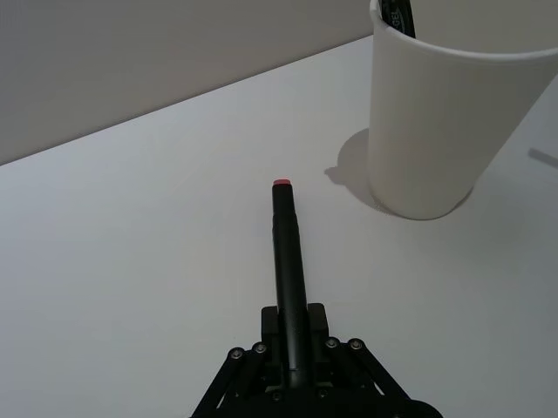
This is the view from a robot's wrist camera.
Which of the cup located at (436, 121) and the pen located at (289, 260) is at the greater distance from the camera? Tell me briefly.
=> The pen is more distant.
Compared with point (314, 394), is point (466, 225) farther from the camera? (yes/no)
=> Yes
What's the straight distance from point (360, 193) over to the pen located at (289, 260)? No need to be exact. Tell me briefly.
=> Around 74 mm, point to point.
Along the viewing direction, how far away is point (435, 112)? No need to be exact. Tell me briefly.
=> 147 mm.
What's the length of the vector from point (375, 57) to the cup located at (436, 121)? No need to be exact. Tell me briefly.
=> 40 mm or so.
